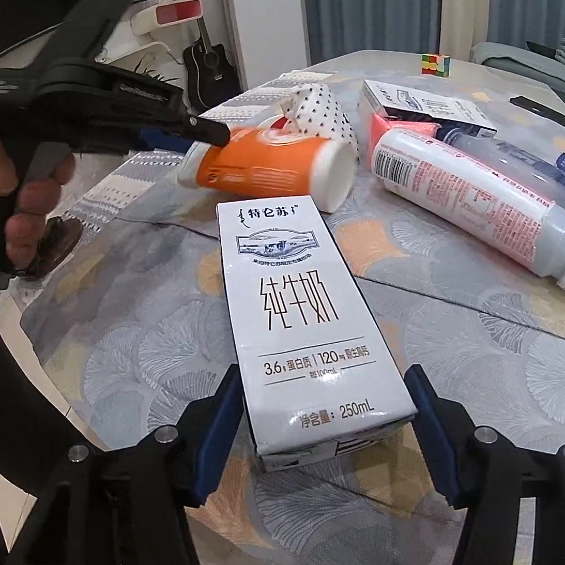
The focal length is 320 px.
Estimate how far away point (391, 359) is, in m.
0.107
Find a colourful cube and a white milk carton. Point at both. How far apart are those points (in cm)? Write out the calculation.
Colourful cube: pixel (435, 64), depth: about 55.4 cm
White milk carton: pixel (303, 321), depth: about 11.6 cm
Difference across the image: about 59.1 cm
Depth difference = 55.4 - 11.6 = 43.8 cm
Total distance = sqrt(difference across the image^2 + depth difference^2) = sqrt(59.1^2 + 43.8^2) = 73.6 cm
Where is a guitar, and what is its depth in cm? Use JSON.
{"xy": [208, 63], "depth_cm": 150.3}
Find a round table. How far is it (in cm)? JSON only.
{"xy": [536, 373], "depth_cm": 13.4}
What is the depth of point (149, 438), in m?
0.069
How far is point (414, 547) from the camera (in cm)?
9.1
